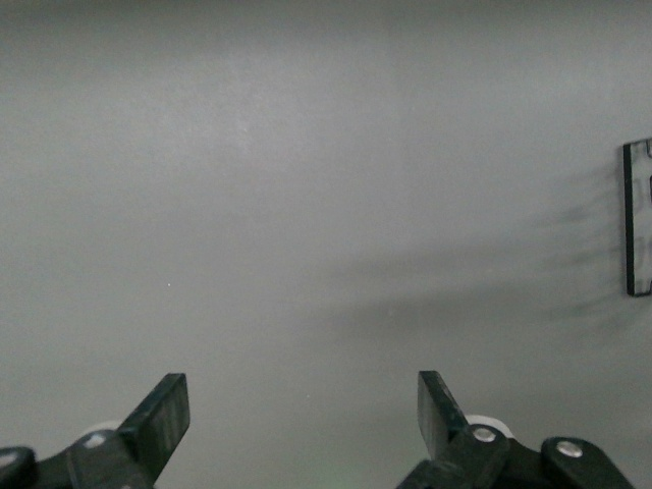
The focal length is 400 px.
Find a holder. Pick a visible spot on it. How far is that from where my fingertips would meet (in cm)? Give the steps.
Where the fingertips would meet: pixel (304, 398), depth ≈ 16.4 cm
Holder: pixel (636, 219), depth ≈ 56.6 cm
Forward = object depth − fingertip depth = 56.6 − 16.4 = 40.2 cm
Right of the fingertips ≈ 45.5 cm
Down from the fingertips ≈ -10.5 cm
Distance = √(forward² + right² + down²) = √(40.2² + 45.5² + (-10.5)²) = 61.6 cm
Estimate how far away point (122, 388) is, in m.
0.605
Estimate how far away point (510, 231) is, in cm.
56.9
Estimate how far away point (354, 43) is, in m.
0.519
